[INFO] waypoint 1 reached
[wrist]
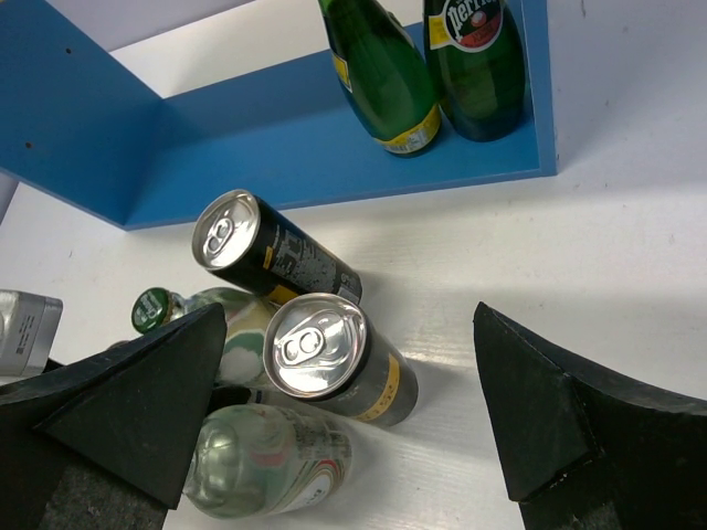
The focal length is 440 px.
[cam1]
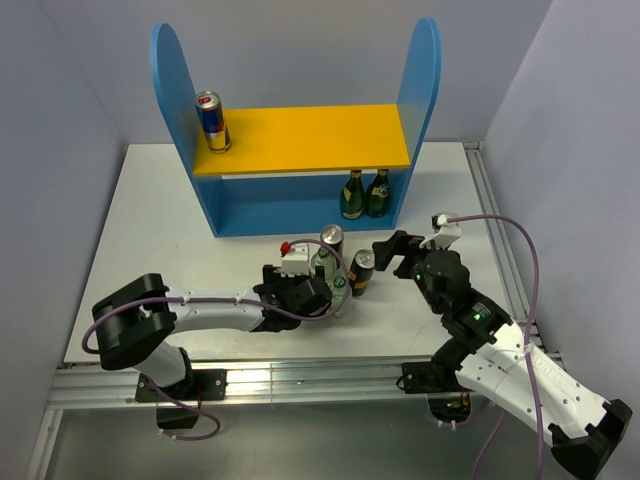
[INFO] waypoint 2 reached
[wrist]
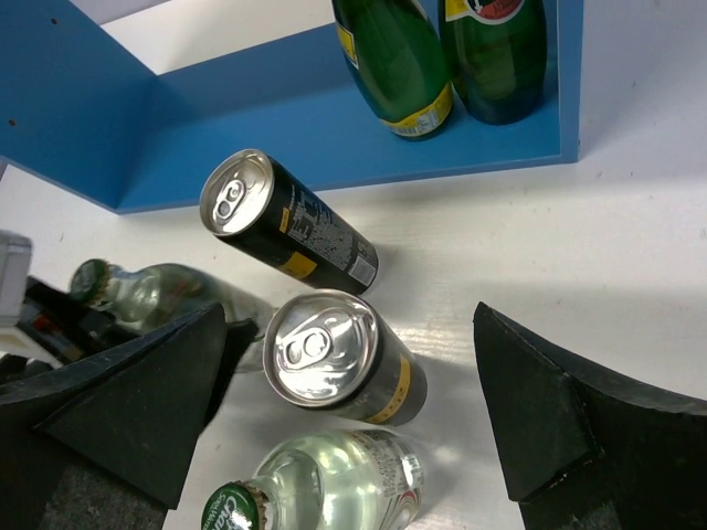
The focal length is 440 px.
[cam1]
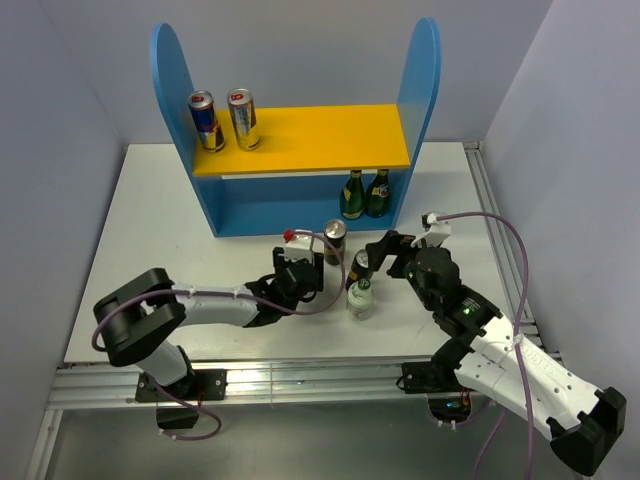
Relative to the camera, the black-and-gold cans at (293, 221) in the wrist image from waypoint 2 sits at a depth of 254 millimeters.
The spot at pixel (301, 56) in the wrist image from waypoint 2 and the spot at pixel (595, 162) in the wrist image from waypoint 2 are 322 millimeters apart.
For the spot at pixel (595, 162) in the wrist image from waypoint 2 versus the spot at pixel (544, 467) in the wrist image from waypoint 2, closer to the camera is the spot at pixel (544, 467) in the wrist image from waypoint 2.
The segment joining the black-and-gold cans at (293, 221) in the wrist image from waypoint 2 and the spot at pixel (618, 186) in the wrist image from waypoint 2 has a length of 228 millimeters.
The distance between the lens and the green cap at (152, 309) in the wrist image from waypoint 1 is 240 millimeters.
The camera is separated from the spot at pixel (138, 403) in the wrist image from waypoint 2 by 95 millimeters.
